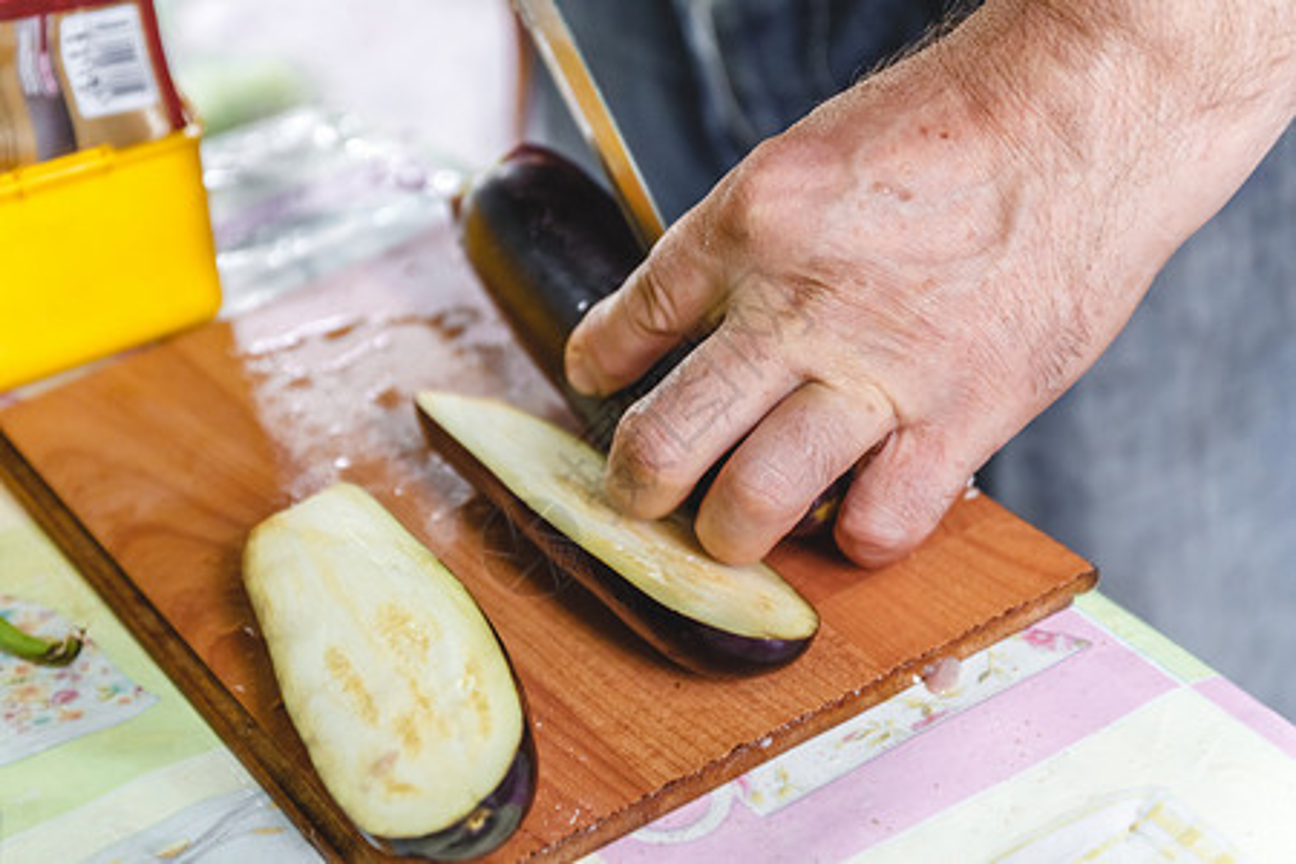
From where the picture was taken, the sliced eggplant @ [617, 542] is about 0.538 meters away.
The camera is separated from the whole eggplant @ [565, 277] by 0.615 meters.
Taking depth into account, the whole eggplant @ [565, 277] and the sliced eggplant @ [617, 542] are 0.104 meters apart.
